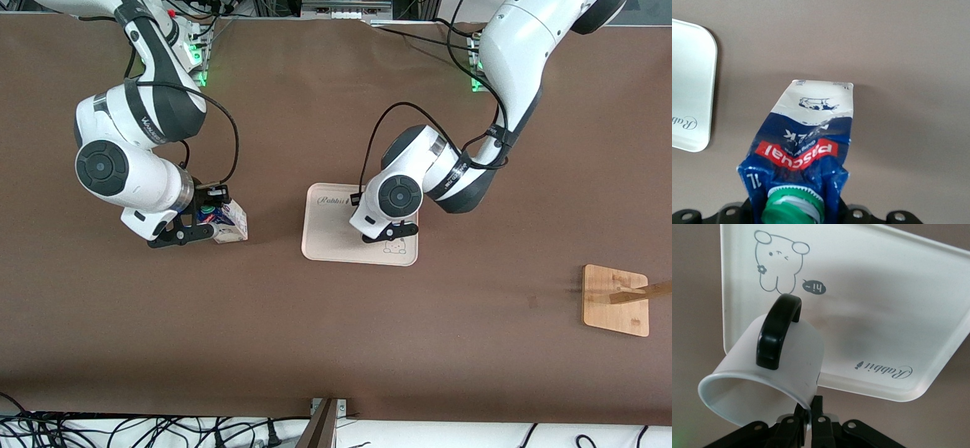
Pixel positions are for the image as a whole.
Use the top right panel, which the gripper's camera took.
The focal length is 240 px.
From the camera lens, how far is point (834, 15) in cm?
32.3

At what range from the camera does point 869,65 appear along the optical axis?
34.4 centimetres

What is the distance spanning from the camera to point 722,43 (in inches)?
13.81

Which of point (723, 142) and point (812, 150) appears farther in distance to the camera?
point (723, 142)

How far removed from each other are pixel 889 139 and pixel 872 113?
53mm

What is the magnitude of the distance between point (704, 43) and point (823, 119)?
25.9 centimetres

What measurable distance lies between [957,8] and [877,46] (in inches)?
4.33

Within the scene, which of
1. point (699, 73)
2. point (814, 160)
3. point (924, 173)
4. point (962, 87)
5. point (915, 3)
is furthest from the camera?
point (924, 173)

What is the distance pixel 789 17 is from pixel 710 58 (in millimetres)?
139

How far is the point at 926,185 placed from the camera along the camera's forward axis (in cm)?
40.9

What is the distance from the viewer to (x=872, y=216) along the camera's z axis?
11.4 centimetres

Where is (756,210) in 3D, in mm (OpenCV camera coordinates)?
(-33, 51, 123)

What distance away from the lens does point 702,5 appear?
1.092 feet

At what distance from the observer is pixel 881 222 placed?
109 mm

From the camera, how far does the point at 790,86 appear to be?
0.275m

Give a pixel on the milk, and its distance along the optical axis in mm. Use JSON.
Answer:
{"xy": [803, 143], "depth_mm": 158}

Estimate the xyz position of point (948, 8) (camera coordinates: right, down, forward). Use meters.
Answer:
(0.166, -0.134, 0.308)

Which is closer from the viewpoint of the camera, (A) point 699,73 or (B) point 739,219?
(B) point 739,219
